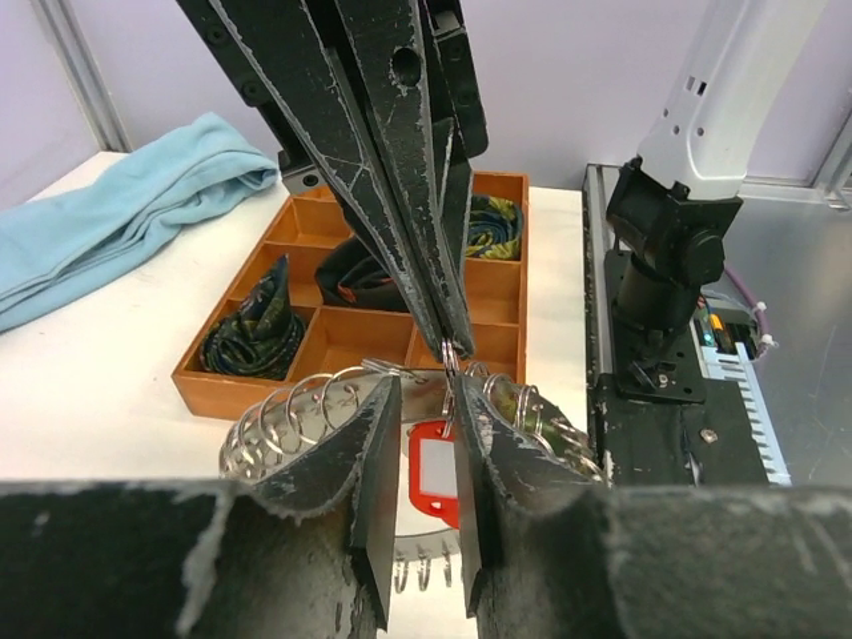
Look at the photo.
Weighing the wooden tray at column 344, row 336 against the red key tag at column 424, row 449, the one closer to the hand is the red key tag.
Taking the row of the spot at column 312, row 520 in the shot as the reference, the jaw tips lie above it.
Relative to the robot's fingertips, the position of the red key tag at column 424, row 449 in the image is lower.
